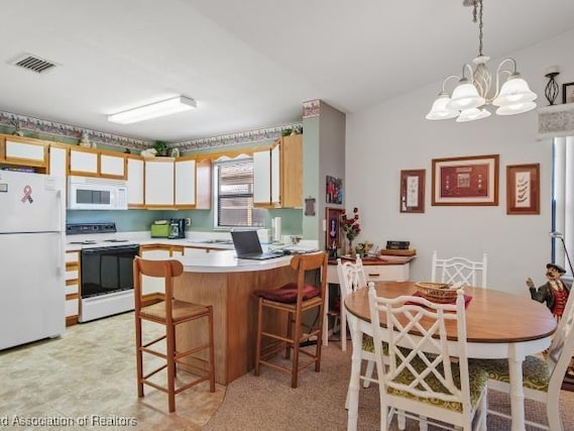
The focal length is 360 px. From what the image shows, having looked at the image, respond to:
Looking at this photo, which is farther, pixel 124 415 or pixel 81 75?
pixel 81 75

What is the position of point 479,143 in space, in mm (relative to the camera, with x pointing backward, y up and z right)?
(-3589, 710, 1905)

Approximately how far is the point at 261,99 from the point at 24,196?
251cm

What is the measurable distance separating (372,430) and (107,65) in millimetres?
3271

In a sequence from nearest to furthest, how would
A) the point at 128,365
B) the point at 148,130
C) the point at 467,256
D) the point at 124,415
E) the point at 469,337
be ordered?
the point at 469,337, the point at 124,415, the point at 128,365, the point at 467,256, the point at 148,130

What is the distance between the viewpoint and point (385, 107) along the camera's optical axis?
13.4 feet

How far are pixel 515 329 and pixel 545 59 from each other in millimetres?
2837

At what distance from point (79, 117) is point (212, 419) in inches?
149

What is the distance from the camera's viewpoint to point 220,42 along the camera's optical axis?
2587 mm

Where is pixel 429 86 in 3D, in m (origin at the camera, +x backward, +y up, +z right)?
(-3.82, 1.37, 1.50)

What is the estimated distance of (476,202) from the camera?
361cm

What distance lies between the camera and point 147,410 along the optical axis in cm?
229

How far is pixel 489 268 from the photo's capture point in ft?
11.6

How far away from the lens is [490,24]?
284 centimetres

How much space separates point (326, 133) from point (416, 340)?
265 cm

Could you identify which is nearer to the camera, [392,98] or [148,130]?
[392,98]

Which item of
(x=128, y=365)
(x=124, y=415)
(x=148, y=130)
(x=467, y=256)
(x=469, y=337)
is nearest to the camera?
(x=469, y=337)

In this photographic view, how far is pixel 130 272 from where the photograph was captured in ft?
15.3

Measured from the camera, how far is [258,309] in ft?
9.52

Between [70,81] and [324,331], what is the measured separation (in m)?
3.33

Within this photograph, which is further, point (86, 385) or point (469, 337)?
point (86, 385)

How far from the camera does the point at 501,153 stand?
137 inches

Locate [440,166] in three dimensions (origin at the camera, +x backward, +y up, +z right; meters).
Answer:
(-3.79, 0.52, 1.61)
